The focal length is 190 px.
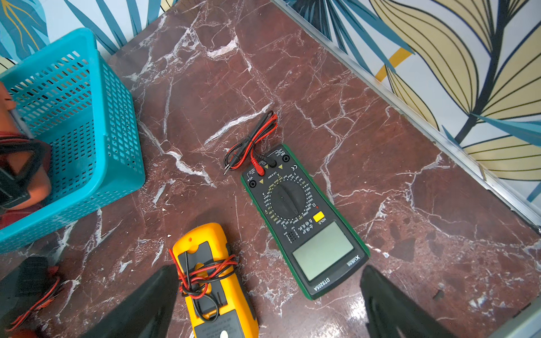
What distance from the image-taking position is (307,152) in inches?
11.10

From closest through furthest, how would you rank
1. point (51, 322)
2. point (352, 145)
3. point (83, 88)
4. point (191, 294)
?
point (191, 294)
point (352, 145)
point (51, 322)
point (83, 88)

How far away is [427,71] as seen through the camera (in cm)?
25.4

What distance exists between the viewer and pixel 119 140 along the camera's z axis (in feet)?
0.91

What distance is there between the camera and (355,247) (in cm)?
21.7

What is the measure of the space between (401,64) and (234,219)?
32.6 centimetres

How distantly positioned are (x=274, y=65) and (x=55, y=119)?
444mm

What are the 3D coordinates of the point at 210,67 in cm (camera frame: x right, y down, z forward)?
(-10.6, -17.6, 36.1)

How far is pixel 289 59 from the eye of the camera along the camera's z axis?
12.94 inches

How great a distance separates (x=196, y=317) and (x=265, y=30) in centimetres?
43.1

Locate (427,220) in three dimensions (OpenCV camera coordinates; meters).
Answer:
(0.197, 0.061, 0.230)

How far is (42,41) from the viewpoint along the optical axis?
14.90 inches

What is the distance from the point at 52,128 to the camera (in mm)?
388

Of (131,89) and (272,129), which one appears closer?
(272,129)

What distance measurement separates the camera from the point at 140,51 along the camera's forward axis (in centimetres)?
41.3

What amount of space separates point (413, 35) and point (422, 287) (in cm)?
28.3

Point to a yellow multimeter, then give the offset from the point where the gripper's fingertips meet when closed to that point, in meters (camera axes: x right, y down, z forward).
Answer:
[210, 277], offset (-0.066, 0.071, 0.128)

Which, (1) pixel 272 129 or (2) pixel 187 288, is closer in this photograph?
(2) pixel 187 288
